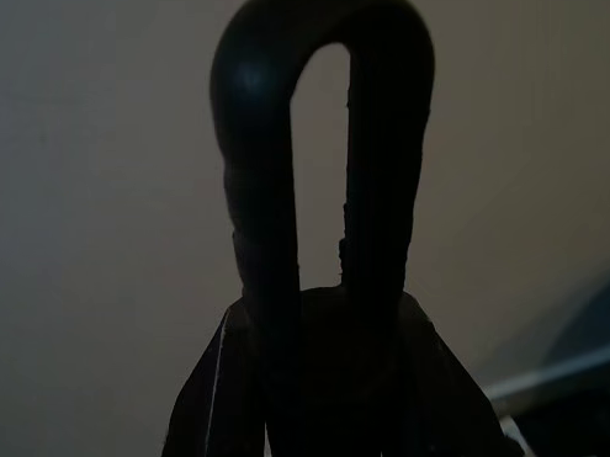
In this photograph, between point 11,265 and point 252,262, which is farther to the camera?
point 11,265

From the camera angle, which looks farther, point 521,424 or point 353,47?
point 521,424

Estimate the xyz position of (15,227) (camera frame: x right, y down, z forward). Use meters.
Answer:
(-0.242, -0.001, 0.403)

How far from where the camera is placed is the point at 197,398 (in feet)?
0.229

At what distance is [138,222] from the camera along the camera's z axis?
1.369ft

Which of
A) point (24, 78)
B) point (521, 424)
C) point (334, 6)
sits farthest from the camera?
point (521, 424)

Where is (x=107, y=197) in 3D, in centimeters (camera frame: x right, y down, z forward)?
(-16.2, -2.5, 39.9)

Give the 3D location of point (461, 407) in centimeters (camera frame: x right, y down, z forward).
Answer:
(2.1, 2.4, 6.9)

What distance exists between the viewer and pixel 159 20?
0.321 metres

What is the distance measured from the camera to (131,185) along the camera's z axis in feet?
1.299

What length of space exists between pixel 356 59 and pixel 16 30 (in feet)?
1.105

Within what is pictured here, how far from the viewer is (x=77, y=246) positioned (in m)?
0.423

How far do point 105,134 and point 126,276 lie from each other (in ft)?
0.462

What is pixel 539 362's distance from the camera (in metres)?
0.601

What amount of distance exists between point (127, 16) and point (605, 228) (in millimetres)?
446

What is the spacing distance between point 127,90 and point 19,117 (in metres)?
0.084

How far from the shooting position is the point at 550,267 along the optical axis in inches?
19.72

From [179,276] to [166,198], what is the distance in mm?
84

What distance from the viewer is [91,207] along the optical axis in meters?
0.403

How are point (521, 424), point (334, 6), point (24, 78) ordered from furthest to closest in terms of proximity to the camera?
point (521, 424) > point (24, 78) > point (334, 6)

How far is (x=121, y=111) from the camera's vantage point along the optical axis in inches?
14.06

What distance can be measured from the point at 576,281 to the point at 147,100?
0.442 m

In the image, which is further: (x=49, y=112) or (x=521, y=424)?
(x=521, y=424)
